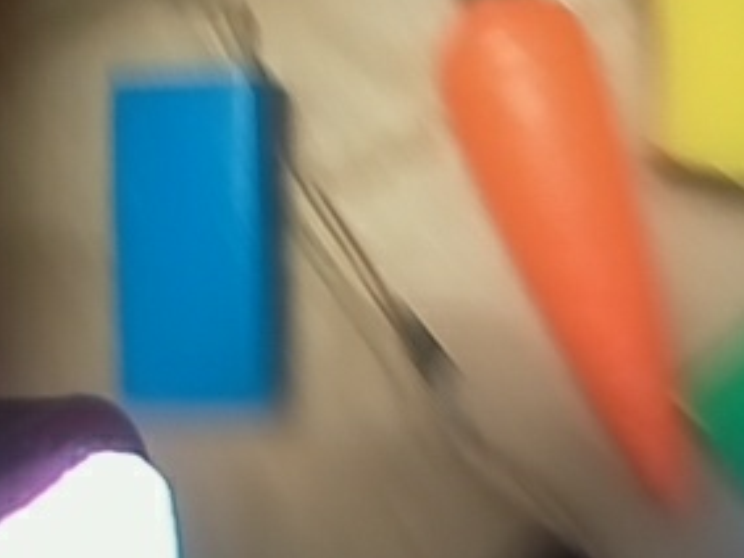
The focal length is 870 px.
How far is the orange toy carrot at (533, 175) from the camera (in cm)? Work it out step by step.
Actual size ≈ 2.8 cm
Edges: (481, 195), (625, 142)
Apparent size = √((625 − 481)² + (195 − 142)²) = 153 px
Depth = focal length × actual size / apparent size = 870 × 2.8 / 153 = 15.9 cm
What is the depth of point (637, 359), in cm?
15.5
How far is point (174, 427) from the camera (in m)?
0.166
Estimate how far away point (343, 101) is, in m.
0.174
